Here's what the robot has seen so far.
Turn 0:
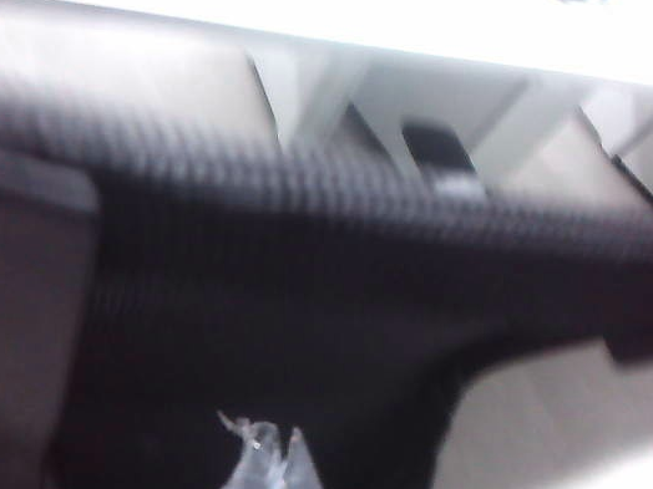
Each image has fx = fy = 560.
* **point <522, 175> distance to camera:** 6.3 feet.
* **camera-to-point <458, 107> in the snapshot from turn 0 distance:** 4.7 feet.
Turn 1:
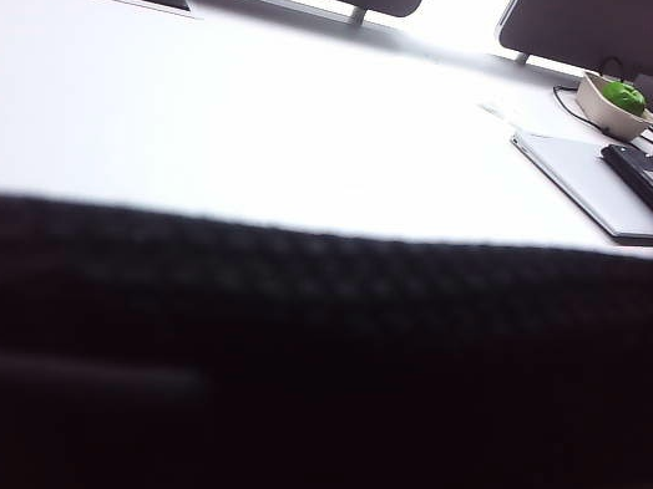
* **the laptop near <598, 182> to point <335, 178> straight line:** 1.4 feet.
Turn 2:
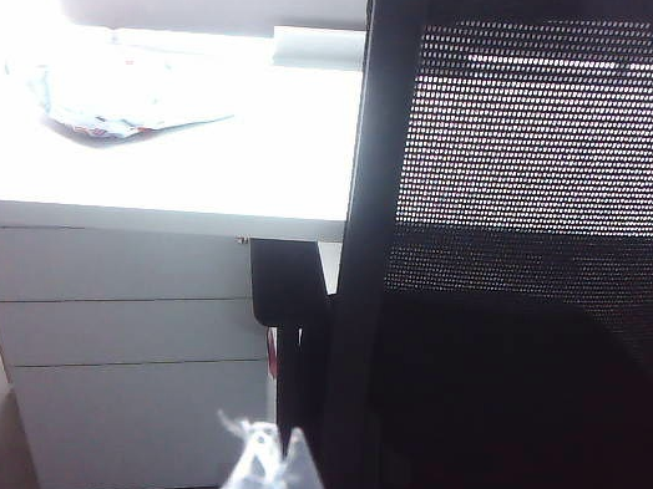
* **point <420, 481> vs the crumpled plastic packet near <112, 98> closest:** Point <420, 481>.
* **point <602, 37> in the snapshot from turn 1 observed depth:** 3.6 feet.
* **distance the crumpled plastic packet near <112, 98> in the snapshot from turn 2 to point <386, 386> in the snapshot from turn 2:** 1.5 feet.
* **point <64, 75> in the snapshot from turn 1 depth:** 1.6 feet.
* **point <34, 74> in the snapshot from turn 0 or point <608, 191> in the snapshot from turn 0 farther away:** Point <608, 191> in the snapshot from turn 0.
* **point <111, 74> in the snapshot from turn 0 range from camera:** 4.8 feet.
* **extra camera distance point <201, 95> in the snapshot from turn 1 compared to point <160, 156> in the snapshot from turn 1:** 0.3 feet.
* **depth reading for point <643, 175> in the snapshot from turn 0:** 7.2 feet.
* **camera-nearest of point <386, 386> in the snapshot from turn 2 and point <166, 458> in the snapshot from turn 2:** Point <386, 386> in the snapshot from turn 2.
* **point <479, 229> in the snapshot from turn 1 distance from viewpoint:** 1.8 feet.
